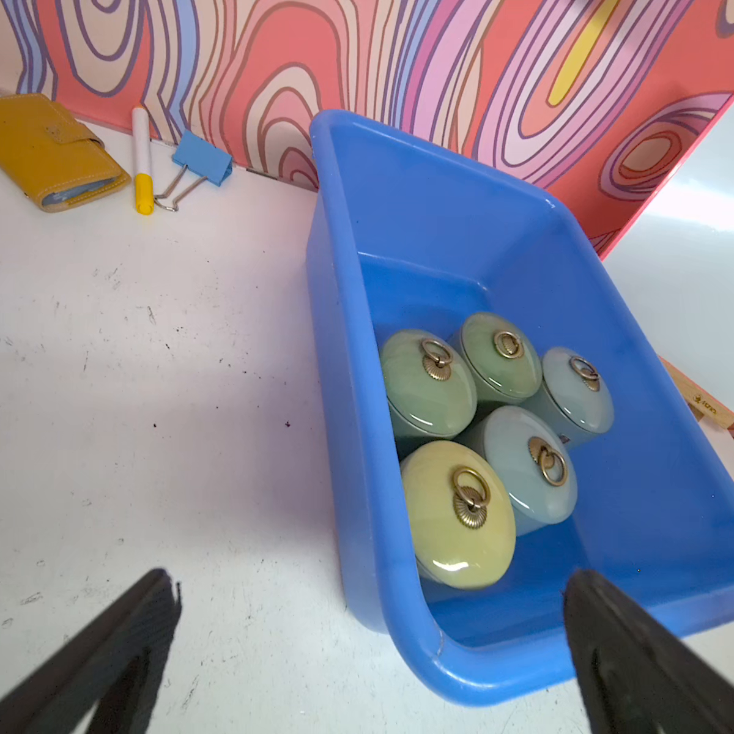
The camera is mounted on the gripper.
You point straight at the blue binder clip at 197,156 after moving 0.173 metres left and 0.073 metres up.
The end effector points straight at the yellow pouch at 22,128 after shifting 0.281 metres left and 0.095 metres up.
Distance from the fingertips to the blue basket at 438,240: 0.420 metres.
The Euclidean distance from the gripper fingertips to the green canister at 426,373 is 0.188 metres.
Judging by eye, the blue binder clip at 197,156 is 0.416 metres from the camera.
